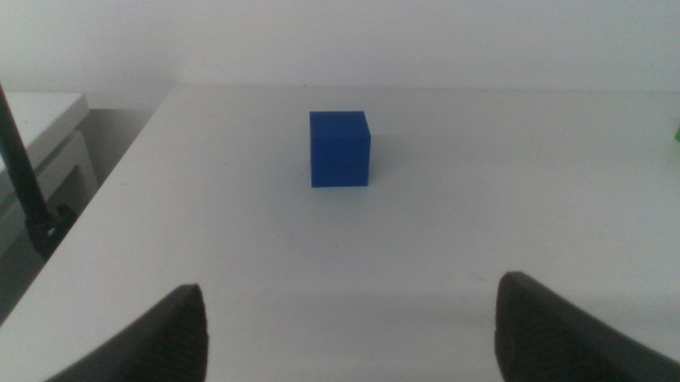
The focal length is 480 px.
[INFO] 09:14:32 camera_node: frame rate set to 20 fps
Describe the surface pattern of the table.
The table's surface is plain, with no obvious pattern.

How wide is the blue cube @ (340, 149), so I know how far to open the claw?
51 mm

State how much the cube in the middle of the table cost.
Can't tell from the photo.

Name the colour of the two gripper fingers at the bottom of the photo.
Black or dark grey.

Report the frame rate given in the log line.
20 fps

